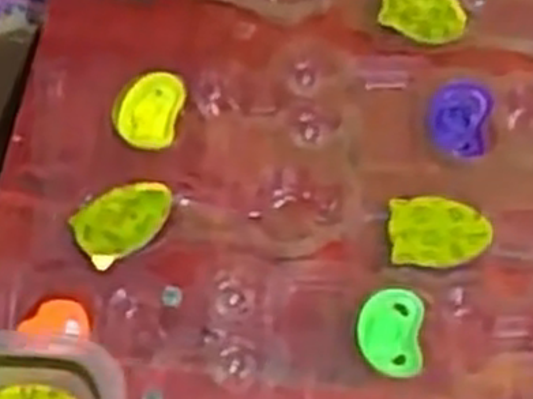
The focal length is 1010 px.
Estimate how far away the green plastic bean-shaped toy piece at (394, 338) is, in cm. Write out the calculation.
Edge pixels: (390, 287), (391, 378)
Physical span ≈ 4.6 cm
Span in the image = sqrt((391 - 390)^2 + (378 - 287)^2) = 91 px
Depth = focal length * physical span / span in the image = 1010 * 4.6 / 91 = 51.1 cm
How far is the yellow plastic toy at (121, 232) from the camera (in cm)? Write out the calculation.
Edge pixels: (77, 247), (171, 191)
Physical span ≈ 5.7 cm
Span in the image = sqrt((171 - 77)^2 + (247 - 191)^2) = 109 px
Depth = focal length * physical span / span in the image = 1010 * 5.7 / 109 = 52.8 cm
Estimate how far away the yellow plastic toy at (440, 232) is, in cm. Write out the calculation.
Edge pixels: (386, 232), (493, 232)
Physical span ≈ 5.5 cm
Span in the image = 493 - 386 = 107 px
Depth = focal length * physical span / span in the image = 1010 * 5.5 / 107 = 51.9 cm
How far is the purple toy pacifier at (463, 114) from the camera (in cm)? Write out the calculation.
Edge pixels: (460, 79), (460, 159)
Physical span ≈ 4.4 cm
Span in the image = 159 - 79 = 80 px
Depth = focal length * physical span / span in the image = 1010 * 4.4 / 80 = 55.5 cm
